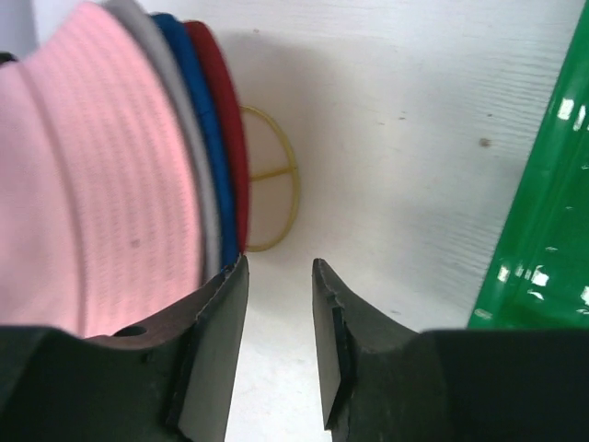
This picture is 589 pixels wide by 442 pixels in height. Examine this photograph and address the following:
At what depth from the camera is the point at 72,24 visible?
7.52 inches

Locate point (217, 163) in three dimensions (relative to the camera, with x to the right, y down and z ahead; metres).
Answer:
(-0.039, -0.032, 0.184)

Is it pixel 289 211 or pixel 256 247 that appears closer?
pixel 289 211

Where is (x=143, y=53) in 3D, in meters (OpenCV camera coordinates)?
(-0.074, -0.084, 0.174)

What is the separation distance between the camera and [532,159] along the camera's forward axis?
20.4 centimetres

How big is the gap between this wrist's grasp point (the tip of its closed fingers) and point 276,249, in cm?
20.4

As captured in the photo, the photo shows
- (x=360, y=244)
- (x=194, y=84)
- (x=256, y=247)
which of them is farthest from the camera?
(x=256, y=247)

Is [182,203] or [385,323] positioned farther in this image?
[182,203]

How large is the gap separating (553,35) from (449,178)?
0.09 meters

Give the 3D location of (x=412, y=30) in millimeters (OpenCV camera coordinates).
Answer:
(76, -126, 231)

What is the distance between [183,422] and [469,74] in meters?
0.23

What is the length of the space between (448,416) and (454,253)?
230 millimetres

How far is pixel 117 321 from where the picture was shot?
0.19 meters

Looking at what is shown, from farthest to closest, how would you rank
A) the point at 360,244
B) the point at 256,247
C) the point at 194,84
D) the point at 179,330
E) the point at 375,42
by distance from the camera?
the point at 256,247, the point at 360,244, the point at 375,42, the point at 194,84, the point at 179,330

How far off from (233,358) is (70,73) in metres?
0.17

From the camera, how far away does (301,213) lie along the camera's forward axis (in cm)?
32.2

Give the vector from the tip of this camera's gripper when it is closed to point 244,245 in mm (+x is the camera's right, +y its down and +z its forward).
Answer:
(-23, -6, 61)

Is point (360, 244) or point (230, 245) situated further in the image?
point (360, 244)

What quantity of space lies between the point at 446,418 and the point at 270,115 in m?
0.31

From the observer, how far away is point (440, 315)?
0.862 ft

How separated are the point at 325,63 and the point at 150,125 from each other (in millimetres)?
157

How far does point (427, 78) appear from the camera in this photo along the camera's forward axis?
9.11 inches

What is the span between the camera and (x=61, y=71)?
0.600 feet

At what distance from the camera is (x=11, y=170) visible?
17.3 cm

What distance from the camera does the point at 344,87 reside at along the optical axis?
269mm

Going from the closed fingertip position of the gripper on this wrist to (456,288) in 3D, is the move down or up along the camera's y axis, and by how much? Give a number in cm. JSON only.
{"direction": "down", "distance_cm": 2.7}

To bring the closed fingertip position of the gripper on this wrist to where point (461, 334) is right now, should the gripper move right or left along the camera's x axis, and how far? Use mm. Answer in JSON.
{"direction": "right", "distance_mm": 23}
